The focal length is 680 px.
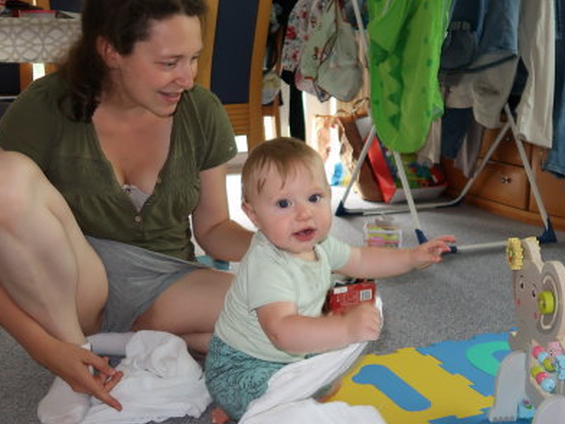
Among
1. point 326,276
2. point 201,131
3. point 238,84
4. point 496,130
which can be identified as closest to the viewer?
point 326,276

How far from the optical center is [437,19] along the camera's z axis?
187 centimetres

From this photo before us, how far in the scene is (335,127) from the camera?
13.0 feet

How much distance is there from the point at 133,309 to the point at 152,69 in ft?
1.64

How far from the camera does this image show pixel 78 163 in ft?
4.03

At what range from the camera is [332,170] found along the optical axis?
13.0 ft

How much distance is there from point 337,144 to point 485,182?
3.95ft

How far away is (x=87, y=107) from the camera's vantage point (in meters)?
1.22

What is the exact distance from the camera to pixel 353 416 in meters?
0.90

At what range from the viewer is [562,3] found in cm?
206

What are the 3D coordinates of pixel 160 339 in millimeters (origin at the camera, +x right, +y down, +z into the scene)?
(-224, 236, 1271)

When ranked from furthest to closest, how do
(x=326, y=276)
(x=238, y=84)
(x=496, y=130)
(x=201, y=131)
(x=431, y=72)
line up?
(x=496, y=130)
(x=238, y=84)
(x=431, y=72)
(x=201, y=131)
(x=326, y=276)

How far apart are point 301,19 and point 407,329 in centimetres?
164

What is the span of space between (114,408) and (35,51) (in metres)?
1.33

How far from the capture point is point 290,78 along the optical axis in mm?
2965

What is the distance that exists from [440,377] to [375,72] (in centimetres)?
111

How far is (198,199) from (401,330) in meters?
0.57

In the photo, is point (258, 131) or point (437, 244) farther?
point (258, 131)

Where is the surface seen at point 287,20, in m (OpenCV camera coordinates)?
(0.02, -0.85, 3.08)

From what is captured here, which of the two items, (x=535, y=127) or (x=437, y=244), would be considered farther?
(x=535, y=127)

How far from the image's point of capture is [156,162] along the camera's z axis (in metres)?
1.31

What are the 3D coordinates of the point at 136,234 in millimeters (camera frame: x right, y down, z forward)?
(-280, 43, 1328)

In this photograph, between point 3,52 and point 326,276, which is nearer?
point 326,276
